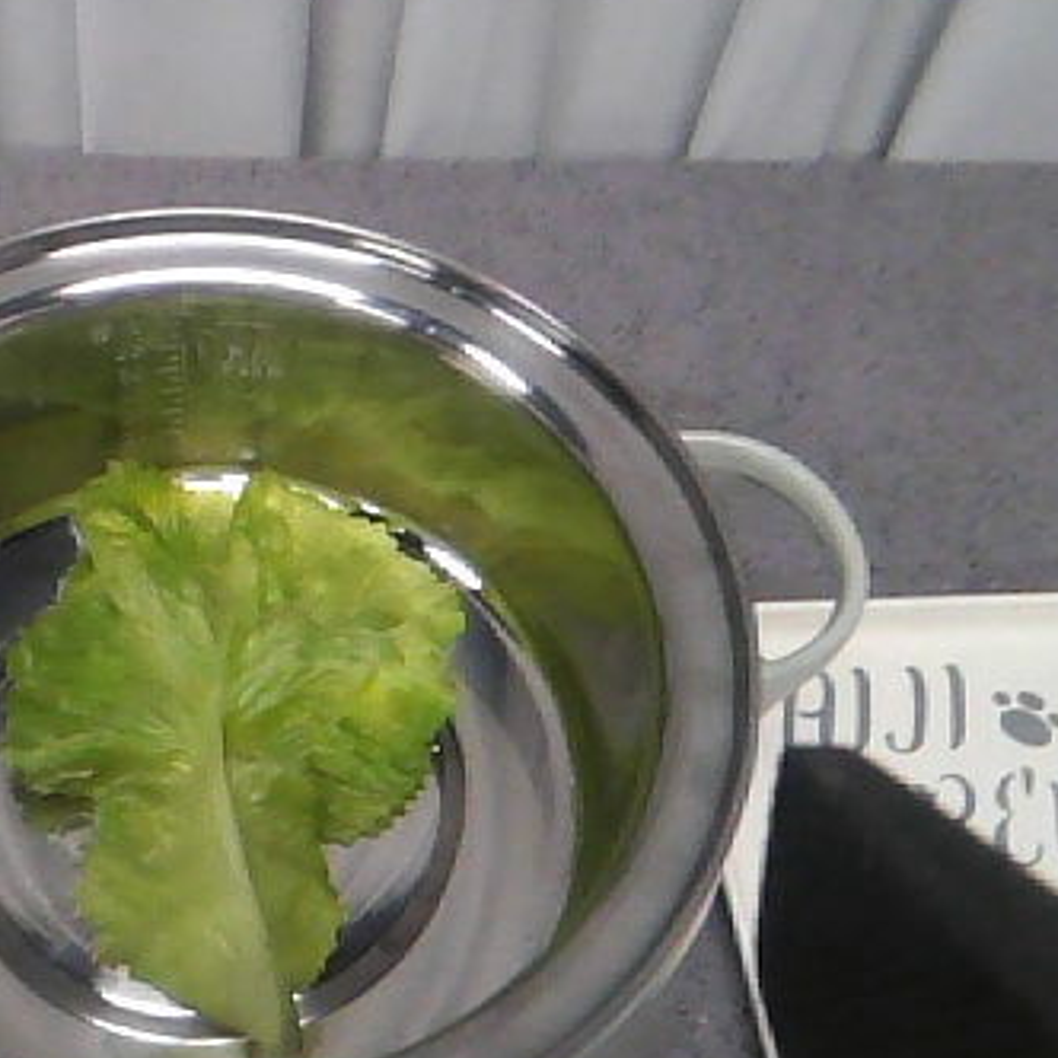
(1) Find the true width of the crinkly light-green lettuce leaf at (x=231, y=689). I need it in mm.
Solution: approx. 106 millimetres
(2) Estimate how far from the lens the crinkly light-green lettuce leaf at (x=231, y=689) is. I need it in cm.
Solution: approx. 38.6 centimetres
